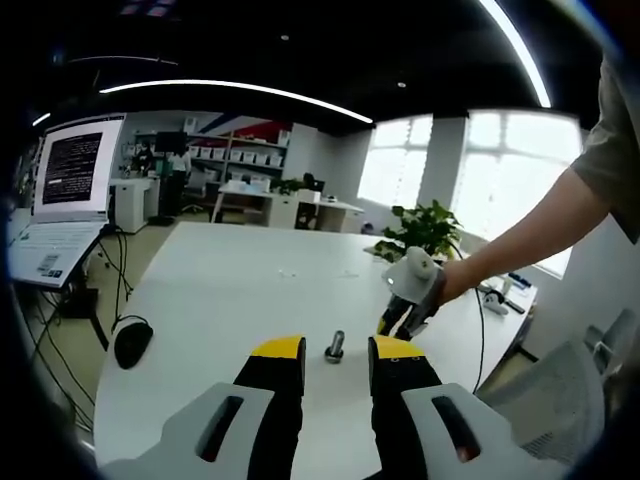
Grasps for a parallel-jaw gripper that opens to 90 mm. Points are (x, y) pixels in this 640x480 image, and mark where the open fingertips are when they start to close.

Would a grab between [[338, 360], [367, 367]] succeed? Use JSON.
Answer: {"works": false, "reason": "misses"}

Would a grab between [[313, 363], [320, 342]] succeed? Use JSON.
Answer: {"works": false, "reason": "misses"}

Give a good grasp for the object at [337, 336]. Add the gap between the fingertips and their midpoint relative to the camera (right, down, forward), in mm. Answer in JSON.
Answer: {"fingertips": [[323, 341], [350, 348]], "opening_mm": 52, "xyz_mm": [5, 186, 358]}

